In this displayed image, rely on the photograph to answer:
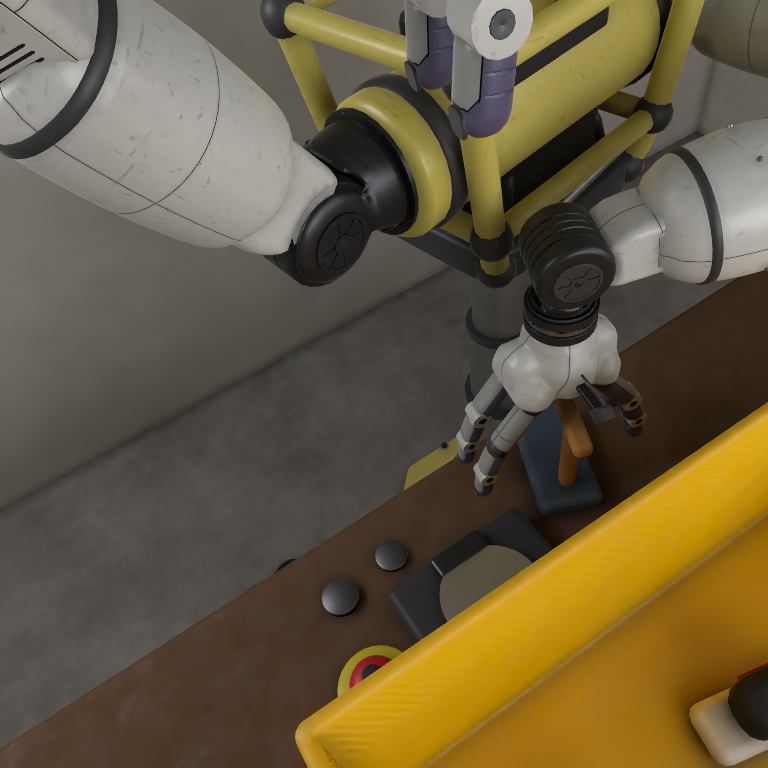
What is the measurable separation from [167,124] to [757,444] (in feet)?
2.03

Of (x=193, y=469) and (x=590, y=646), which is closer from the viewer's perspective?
(x=590, y=646)

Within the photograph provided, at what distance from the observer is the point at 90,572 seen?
1925mm

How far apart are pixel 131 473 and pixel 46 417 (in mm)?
304

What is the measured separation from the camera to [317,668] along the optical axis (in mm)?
878

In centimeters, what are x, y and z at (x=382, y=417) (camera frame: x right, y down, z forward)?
(-0.5, 10.5, 213.2)

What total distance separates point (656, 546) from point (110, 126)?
646mm

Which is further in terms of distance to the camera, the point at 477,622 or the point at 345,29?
the point at 345,29

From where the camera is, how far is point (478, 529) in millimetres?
971

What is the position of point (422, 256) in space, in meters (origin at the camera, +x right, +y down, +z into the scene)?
(0.138, -0.457, 2.431)

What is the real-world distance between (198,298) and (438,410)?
804 mm

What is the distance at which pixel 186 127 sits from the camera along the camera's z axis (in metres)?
0.51

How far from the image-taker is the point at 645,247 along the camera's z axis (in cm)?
67.3

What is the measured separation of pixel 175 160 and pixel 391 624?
2.119 feet

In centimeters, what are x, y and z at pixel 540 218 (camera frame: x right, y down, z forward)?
(16.3, -17.2, 70.5)

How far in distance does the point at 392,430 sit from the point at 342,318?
1.693 feet

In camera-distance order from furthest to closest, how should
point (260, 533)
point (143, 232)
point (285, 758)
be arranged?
point (260, 533) > point (143, 232) > point (285, 758)

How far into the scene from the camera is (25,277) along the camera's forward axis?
66.82 inches

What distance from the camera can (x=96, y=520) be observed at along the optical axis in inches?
80.12

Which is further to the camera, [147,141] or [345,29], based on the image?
[345,29]

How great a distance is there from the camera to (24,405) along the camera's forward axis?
1920 mm

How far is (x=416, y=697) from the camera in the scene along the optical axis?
1.982 ft

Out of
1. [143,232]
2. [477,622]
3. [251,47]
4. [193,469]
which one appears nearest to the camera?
[477,622]
